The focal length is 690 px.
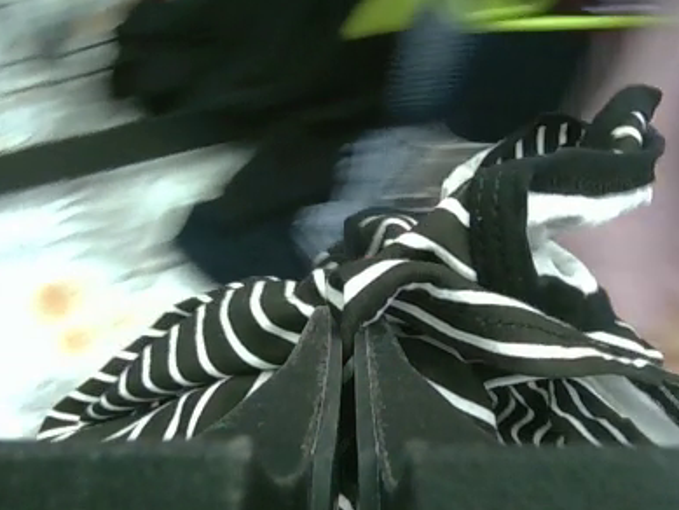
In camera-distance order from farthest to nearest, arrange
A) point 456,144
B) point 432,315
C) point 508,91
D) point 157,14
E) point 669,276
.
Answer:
point 157,14
point 456,144
point 508,91
point 669,276
point 432,315

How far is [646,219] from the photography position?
0.28m

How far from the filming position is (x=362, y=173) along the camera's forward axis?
54.8 cm

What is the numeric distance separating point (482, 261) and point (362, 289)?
0.093 ft

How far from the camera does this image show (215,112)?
58.0 cm

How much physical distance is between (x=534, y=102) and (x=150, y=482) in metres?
0.33

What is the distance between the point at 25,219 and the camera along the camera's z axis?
58.8 centimetres

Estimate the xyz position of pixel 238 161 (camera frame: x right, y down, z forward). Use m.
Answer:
(-0.087, -0.081, 0.594)

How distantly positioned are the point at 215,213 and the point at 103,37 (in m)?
0.24

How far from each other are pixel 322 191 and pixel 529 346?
42.5 centimetres

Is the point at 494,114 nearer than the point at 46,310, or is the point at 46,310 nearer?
the point at 494,114

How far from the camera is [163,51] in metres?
0.60

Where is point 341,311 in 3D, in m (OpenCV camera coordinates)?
(0.000, 0.011, 0.133)

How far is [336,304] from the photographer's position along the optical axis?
0.14m

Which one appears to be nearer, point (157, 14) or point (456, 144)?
point (456, 144)

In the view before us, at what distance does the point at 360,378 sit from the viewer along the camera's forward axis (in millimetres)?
103

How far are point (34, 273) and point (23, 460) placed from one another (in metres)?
0.58

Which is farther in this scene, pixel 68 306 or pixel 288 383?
pixel 68 306

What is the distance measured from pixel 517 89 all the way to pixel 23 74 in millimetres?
514

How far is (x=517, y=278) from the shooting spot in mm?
141

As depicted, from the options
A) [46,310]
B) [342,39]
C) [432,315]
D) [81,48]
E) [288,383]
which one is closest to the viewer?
[288,383]

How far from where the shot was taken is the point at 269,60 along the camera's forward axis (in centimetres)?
54.5

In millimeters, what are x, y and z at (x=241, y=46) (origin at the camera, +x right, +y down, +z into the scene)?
(-82, -174, 570)
